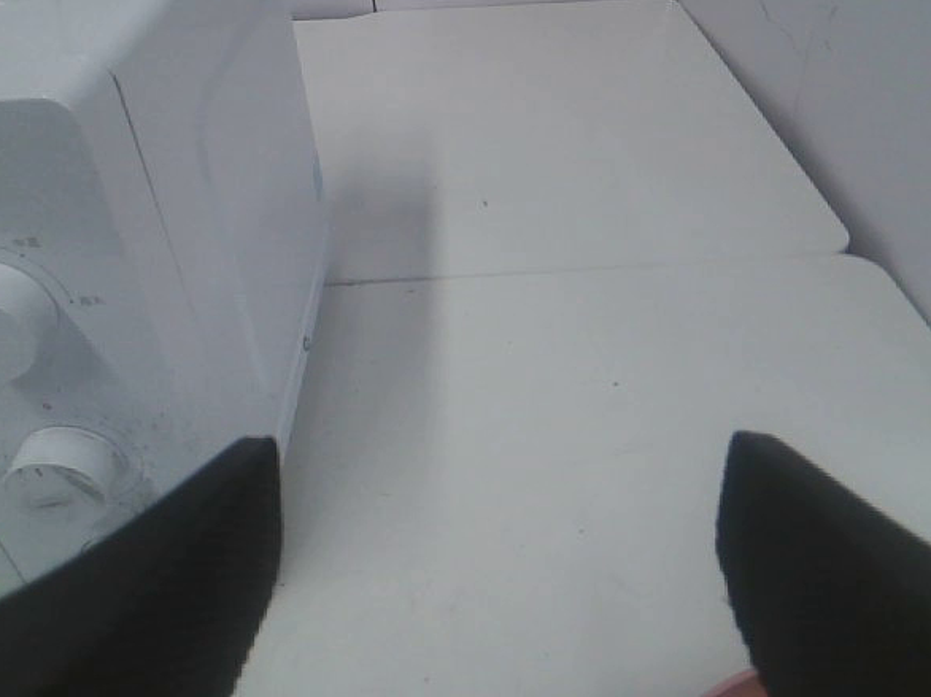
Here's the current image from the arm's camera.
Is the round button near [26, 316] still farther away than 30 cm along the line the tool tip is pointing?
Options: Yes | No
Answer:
No
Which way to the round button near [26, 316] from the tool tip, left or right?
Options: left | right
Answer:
left
